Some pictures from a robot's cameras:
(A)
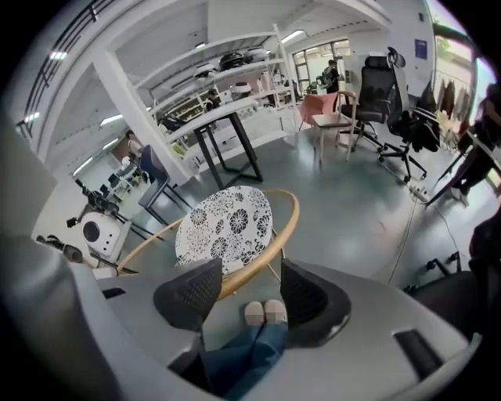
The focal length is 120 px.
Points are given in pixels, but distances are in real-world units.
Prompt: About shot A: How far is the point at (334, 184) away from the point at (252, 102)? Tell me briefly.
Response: roughly 35.7 inches

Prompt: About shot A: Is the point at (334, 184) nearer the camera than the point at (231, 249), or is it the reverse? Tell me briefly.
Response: The point at (231, 249) is nearer.

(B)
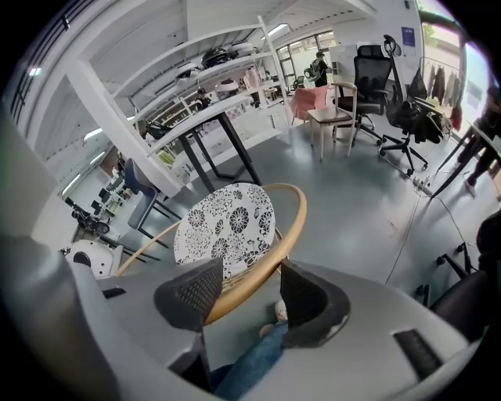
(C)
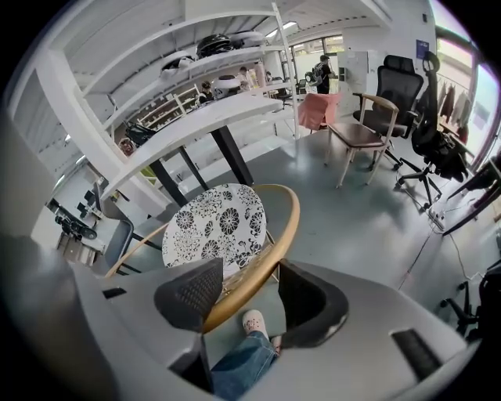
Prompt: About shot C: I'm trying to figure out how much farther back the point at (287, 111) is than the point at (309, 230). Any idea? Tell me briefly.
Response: Roughly 21.5 inches farther from the camera.

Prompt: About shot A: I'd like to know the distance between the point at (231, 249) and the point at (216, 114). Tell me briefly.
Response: Estimated: 33.6 inches.

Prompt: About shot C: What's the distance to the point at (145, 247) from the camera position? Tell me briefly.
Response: Approximately 39.6 inches.

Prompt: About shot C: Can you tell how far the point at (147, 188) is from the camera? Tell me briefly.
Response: Roughly 40.9 inches from the viewpoint.

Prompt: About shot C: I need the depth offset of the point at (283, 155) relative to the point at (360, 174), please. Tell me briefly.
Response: It's 16.0 inches deeper.

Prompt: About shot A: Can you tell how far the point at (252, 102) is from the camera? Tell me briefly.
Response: I'd say 23.7 inches.

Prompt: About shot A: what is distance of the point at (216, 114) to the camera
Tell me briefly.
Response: That's 27.4 inches.

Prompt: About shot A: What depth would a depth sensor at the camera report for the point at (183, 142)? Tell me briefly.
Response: It's roughly 72.9 inches from the lens.

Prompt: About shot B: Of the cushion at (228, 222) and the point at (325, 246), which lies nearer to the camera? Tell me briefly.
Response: The nearer one is the cushion at (228, 222).

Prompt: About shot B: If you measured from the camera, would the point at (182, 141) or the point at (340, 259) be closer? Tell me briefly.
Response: Looks like the point at (340, 259).

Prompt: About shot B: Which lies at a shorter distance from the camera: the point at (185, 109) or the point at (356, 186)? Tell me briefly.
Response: Should be the point at (356, 186).

